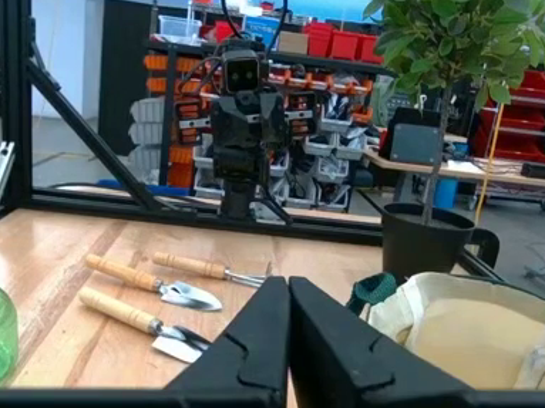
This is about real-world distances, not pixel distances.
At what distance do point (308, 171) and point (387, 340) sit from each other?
2.371 meters

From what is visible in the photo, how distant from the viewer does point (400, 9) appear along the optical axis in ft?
1.808

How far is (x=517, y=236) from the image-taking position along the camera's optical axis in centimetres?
370.7

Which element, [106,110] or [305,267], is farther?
[106,110]

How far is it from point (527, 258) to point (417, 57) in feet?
10.324

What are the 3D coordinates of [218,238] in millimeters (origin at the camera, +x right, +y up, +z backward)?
(-86, -54, -723)

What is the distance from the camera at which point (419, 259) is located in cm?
60.7

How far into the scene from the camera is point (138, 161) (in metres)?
2.844

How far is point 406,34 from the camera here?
563mm

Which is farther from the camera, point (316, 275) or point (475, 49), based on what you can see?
point (316, 275)

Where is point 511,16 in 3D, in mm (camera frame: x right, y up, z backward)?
(246, 194, -501)

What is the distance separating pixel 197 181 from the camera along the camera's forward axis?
2366mm

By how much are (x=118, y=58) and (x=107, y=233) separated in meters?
3.249

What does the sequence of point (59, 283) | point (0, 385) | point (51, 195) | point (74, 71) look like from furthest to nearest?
1. point (74, 71)
2. point (51, 195)
3. point (59, 283)
4. point (0, 385)

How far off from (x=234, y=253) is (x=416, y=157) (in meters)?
1.746

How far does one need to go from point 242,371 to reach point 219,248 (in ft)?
2.057

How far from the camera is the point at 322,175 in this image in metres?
2.337

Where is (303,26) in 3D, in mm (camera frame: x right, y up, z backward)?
(147, 864, -2300)

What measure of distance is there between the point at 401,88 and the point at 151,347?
415 mm

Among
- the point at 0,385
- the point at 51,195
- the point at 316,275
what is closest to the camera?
the point at 0,385

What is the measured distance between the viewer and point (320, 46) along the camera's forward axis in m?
2.272

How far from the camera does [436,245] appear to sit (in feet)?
1.954
